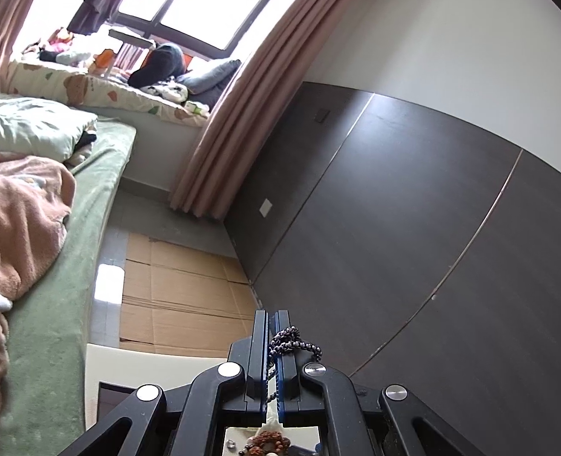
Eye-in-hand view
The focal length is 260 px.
closer one (the point at x=403, y=185, the point at x=228, y=105) - The point at x=403, y=185
shallower of the point at x=246, y=308 and the point at x=107, y=263 - The point at x=107, y=263
the point at x=309, y=160 / the point at x=312, y=342 distance - 864mm
far object the point at x=309, y=160 vs the point at x=333, y=204 - The point at x=309, y=160
